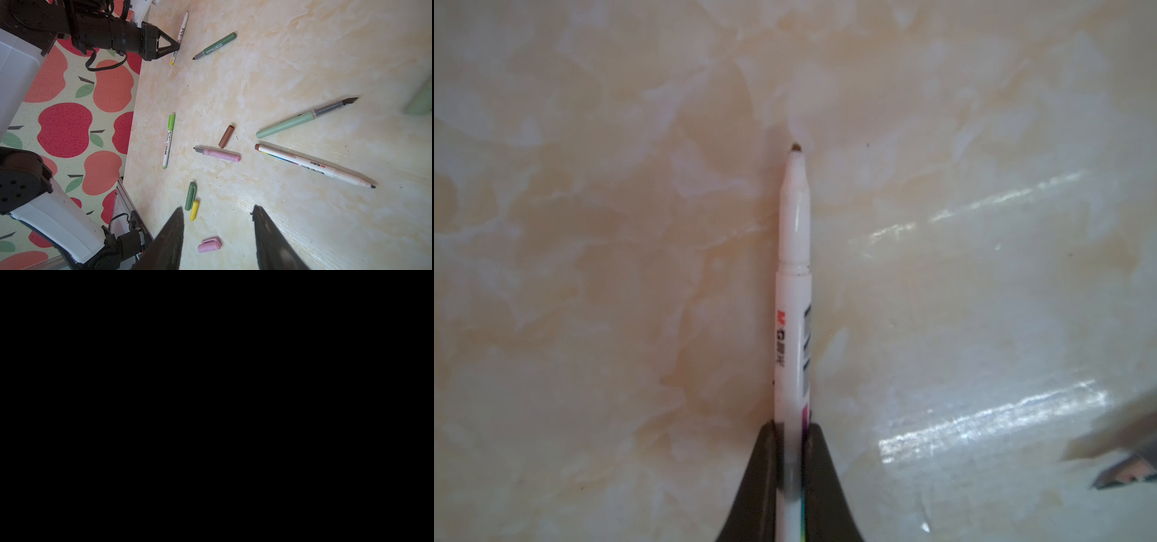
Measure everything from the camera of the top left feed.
how far ahead along the gripper direction is the sage pen seen at 299,120
0.113 m or so.
gripper pushed 0.3 m where it points... still short of the dark green cap seen at 190,196?
nope
What lateral offset do the fingertips have to make up to be aligned with the pink pen seen at 219,154?
From here, 0.005 m to the right.
